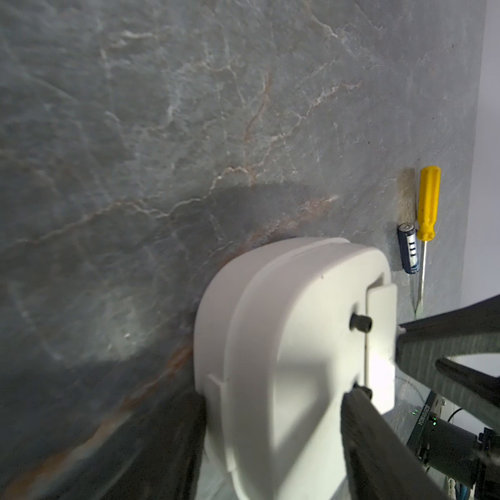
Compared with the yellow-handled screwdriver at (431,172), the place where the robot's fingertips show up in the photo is lower.
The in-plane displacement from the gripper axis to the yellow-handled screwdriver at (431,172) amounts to 149 mm to the right and 28 mm up.
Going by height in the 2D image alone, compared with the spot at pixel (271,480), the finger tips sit higher.
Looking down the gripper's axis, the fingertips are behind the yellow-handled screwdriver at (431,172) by 197 mm.
